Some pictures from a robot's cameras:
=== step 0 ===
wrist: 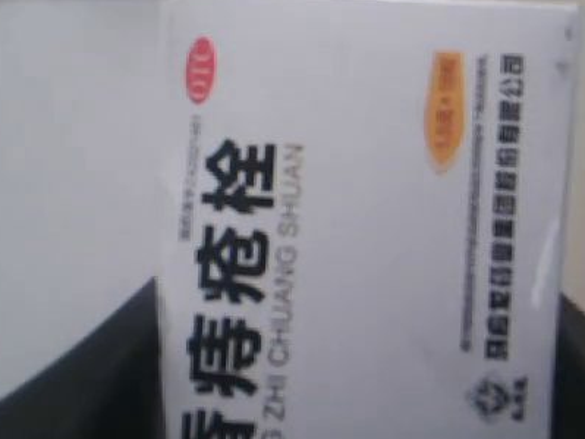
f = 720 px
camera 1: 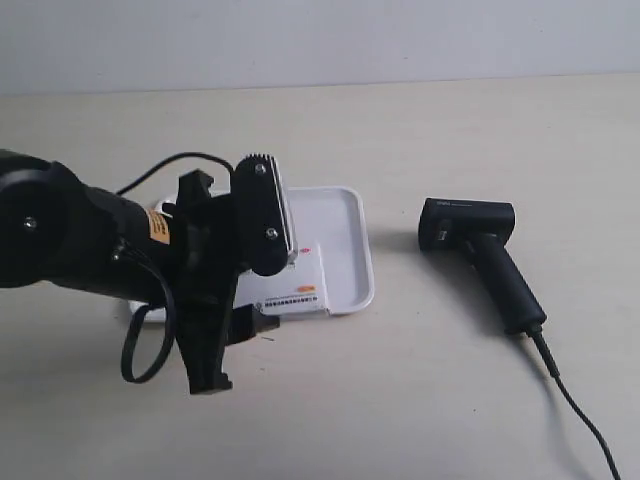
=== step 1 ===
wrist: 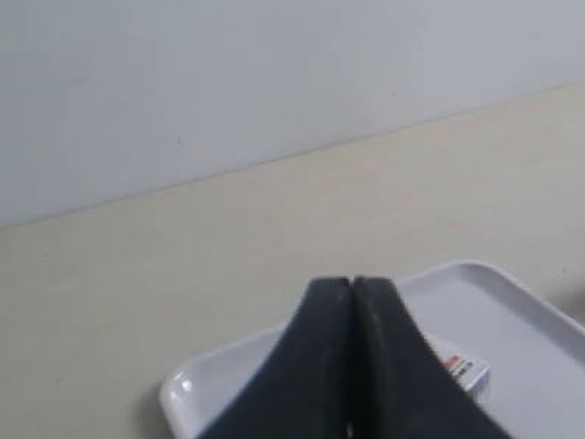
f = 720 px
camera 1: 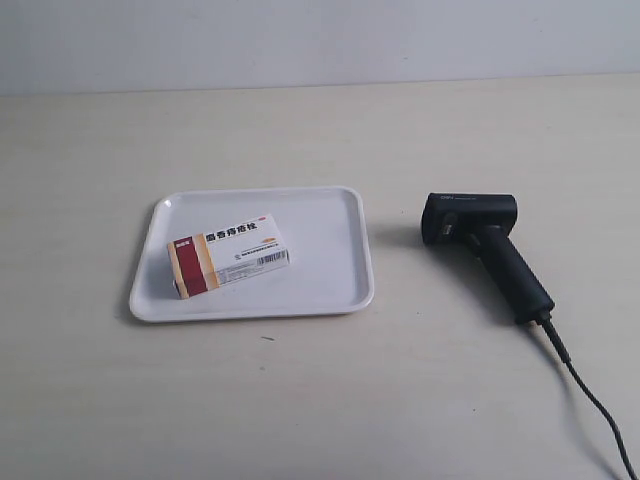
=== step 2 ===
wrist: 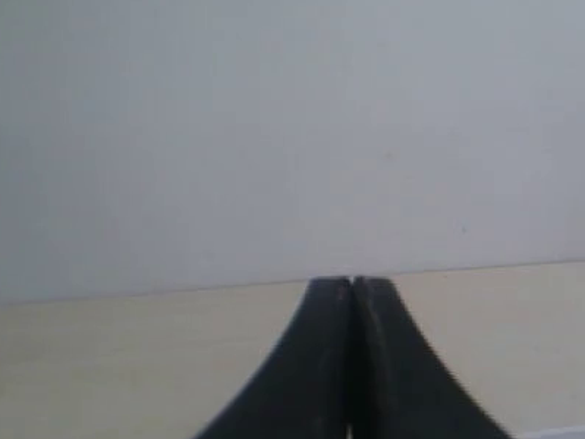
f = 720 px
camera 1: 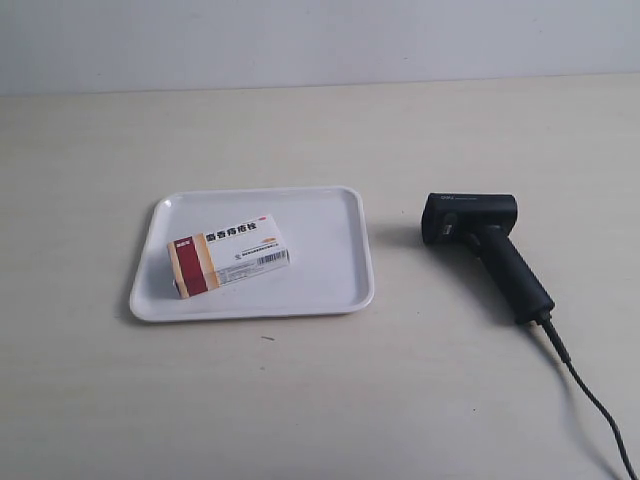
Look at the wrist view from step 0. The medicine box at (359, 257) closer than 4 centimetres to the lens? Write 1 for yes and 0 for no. 0
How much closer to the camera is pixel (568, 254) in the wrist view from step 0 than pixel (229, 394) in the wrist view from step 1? 26.2 centimetres
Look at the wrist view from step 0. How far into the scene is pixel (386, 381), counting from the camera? ~8.7 centimetres
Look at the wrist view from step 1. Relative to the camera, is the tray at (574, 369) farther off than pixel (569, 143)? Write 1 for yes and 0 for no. 0
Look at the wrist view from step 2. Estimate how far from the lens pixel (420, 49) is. ~63.4 centimetres
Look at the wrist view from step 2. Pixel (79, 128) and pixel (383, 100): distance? ~26.7 centimetres
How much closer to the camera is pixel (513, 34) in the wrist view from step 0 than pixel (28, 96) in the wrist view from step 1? 53.2 centimetres
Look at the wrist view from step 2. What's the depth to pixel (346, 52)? ~62.9 centimetres
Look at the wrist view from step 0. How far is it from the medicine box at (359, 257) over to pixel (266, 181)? ~1.5 centimetres
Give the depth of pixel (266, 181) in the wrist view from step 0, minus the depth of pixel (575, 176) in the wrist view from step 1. -60.3 centimetres
